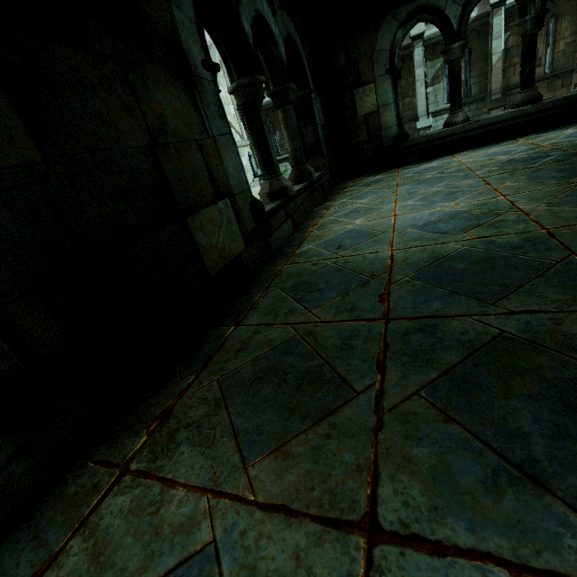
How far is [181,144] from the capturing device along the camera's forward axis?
1.81 m

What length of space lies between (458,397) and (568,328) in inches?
20.4

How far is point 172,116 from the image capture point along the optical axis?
176 centimetres

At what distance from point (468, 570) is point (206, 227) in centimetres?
192

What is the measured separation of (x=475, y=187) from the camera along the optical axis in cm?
289

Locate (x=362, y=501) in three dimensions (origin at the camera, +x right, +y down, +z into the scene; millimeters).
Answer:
(190, 545, 737)

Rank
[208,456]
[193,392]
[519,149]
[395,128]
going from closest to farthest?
1. [208,456]
2. [193,392]
3. [519,149]
4. [395,128]

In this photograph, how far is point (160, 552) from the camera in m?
0.76

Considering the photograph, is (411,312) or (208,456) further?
(411,312)

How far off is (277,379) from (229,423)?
0.84 ft

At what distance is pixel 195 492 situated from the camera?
0.88m

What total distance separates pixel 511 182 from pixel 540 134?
271 cm

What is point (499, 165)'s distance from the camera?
3.39 m

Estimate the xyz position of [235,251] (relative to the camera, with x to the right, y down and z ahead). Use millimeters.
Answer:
(-410, -291, 2244)

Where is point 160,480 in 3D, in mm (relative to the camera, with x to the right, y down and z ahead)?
(-425, 636, 954)

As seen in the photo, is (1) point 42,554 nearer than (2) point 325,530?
No

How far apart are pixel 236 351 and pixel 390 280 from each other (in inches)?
38.2

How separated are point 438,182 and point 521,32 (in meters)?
3.02

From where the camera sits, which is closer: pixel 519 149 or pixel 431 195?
pixel 431 195

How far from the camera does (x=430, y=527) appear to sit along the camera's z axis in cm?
65

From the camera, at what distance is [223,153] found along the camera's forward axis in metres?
2.20

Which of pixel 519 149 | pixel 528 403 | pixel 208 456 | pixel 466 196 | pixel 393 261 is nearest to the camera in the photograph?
pixel 528 403

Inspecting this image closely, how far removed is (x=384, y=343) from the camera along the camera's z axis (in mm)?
1235
